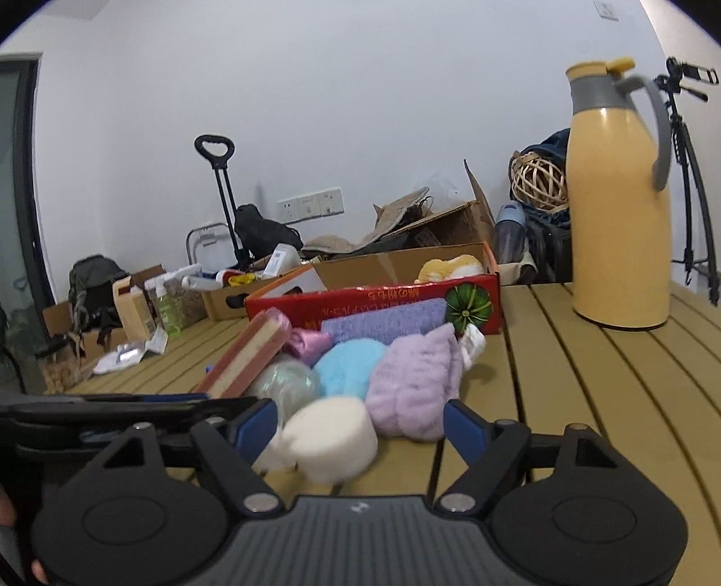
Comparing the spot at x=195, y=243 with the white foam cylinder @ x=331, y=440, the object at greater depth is the spot at x=195, y=243.
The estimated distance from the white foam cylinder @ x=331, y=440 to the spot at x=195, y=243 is 55.9 inches.
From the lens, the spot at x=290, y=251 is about 24.4 inches away.
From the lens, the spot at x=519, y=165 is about 31.9 inches away.
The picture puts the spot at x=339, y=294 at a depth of 15.4 inches.
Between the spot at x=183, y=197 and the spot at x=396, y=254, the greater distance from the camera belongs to the spot at x=183, y=197.
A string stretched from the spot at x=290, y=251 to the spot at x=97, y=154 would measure 69.7 inches.
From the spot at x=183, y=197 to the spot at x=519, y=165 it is 52.5 inches.
